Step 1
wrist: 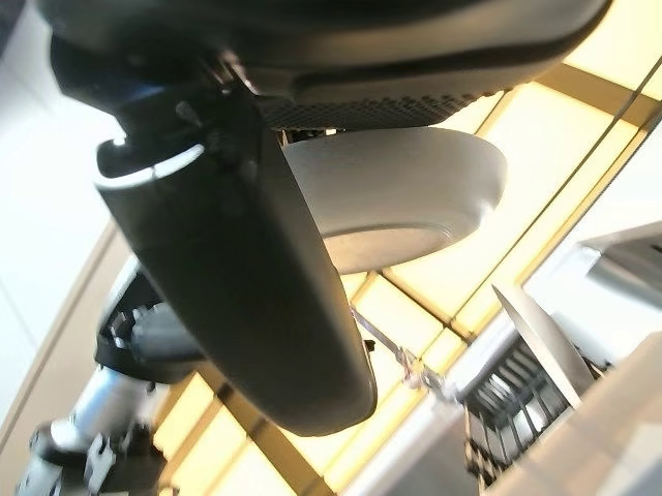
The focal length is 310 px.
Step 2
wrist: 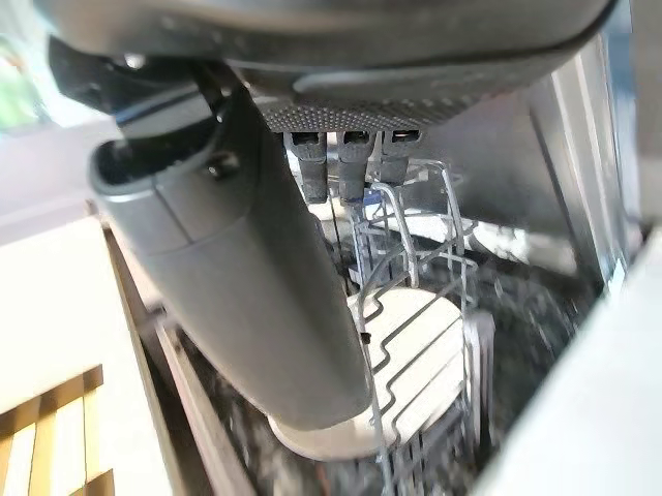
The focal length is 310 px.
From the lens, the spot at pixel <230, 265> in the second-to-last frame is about 5.4 centimetres away.
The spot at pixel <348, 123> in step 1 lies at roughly 8.4 centimetres from the camera.
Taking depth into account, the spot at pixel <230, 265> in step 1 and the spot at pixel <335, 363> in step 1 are 3.7 centimetres apart.
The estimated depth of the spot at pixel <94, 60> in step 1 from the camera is 4.4 centimetres.
